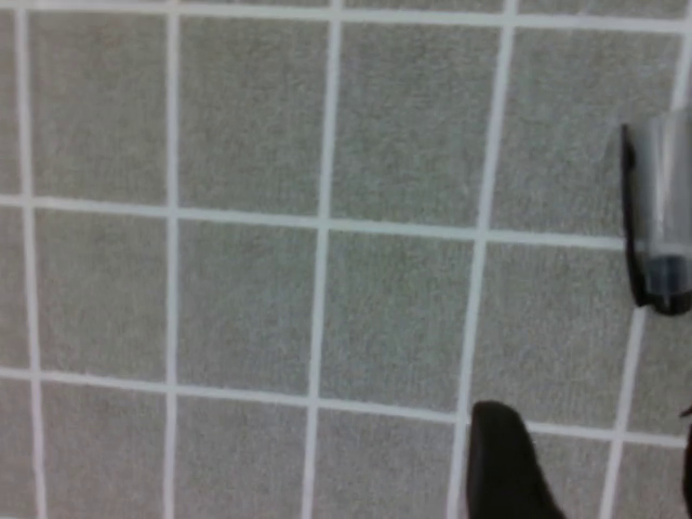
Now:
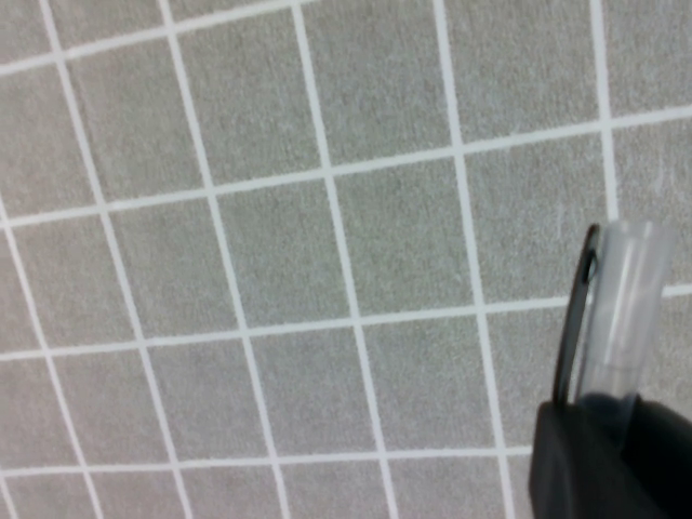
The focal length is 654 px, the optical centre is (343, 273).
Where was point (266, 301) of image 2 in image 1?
[209, 174]
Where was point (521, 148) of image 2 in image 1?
[587, 35]
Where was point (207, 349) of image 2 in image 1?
[113, 225]
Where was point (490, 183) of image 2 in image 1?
[535, 73]
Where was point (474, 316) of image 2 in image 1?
[471, 243]
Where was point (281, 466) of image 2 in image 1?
[179, 398]
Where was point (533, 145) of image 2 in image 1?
[600, 34]
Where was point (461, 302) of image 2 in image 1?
[460, 222]
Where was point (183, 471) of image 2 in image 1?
[44, 385]
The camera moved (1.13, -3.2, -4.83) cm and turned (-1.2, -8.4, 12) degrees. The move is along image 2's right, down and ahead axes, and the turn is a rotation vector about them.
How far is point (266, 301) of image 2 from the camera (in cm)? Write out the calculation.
Same point in image 1: (209, 174)
Lens distortion: small
Without the rotation = (209, 174) rotated by (1.2, 8.4, -12) degrees = (287, 182)
Shift in y = 182 - 301 = -119 px
Pixels from centre = 182 - 273 = -91 px
Depth = (focal length · move down - pixels from centre · move ahead) / shift = (654 · (-3.2) - (-91) · (-4.83)) / (-119) = (-2092.8 - 439.53) / (-119) = -2532.33 / (-119) = 21.3 cm
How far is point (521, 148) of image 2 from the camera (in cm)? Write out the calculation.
Same point in image 1: (587, 35)
Lens distortion: small
Without the rotation = (587, 35) rotated by (1.2, 8.4, -12) degrees = (643, -56)
Shift in y = -56 - 148 = -204 px
Pixels from centre = -56 - 273 = -329 px
Depth = (focal length · move down - pixels from centre · move ahead) / shift = (654 · (-3.2) - (-329) · (-4.83)) / (-204) = (-2092.8 - 1589.07) / (-204) = -3681.87 / (-204) = 18.0 cm
